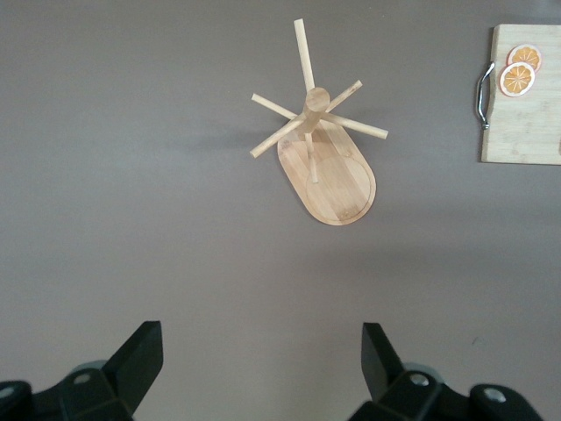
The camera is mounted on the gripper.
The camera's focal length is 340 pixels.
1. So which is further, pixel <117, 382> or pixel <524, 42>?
Pixel <524, 42>
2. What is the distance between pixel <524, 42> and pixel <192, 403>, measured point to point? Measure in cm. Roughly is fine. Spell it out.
Ninety-two centimetres
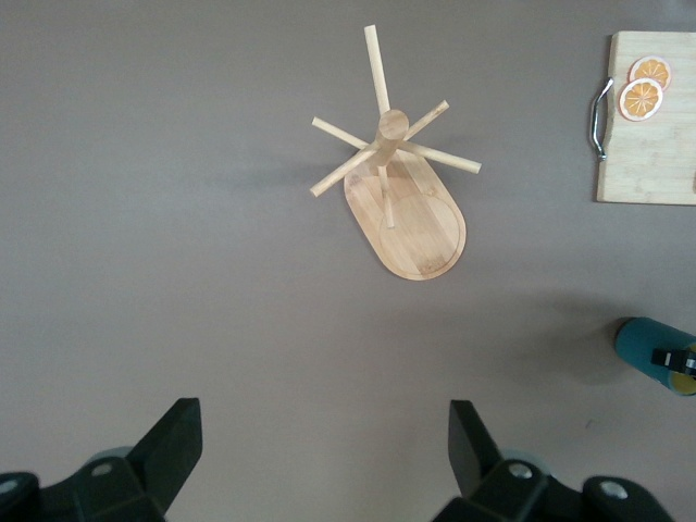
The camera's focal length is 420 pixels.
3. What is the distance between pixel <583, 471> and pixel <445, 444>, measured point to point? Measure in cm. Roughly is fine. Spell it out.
Twenty-three centimetres
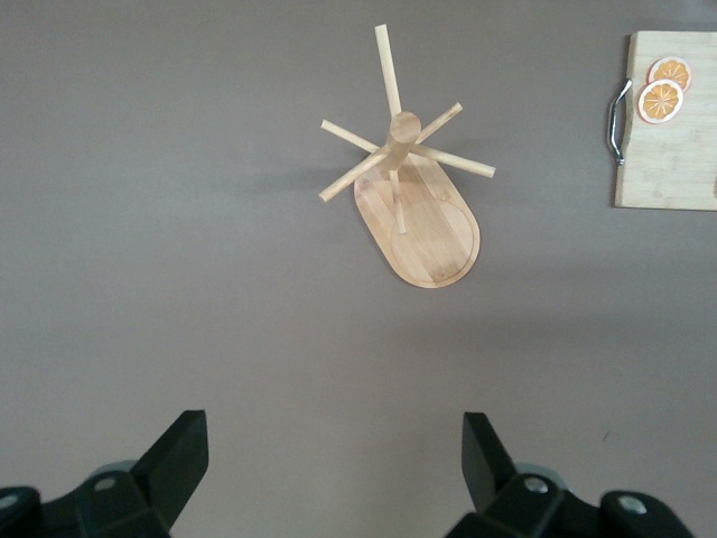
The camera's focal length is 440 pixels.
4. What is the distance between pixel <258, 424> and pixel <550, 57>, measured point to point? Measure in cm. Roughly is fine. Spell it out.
Sixty-nine centimetres
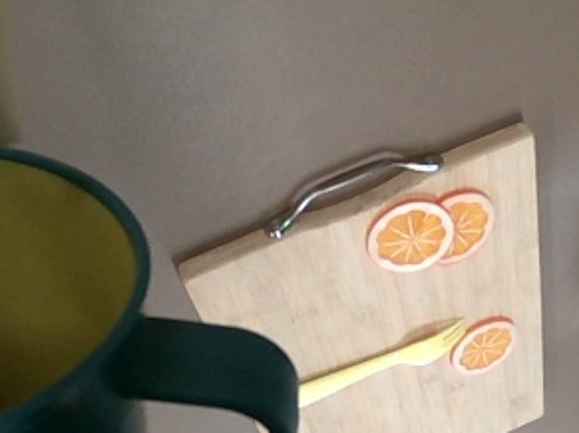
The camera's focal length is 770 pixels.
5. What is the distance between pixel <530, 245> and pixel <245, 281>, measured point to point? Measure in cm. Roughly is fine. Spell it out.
Twenty-one centimetres
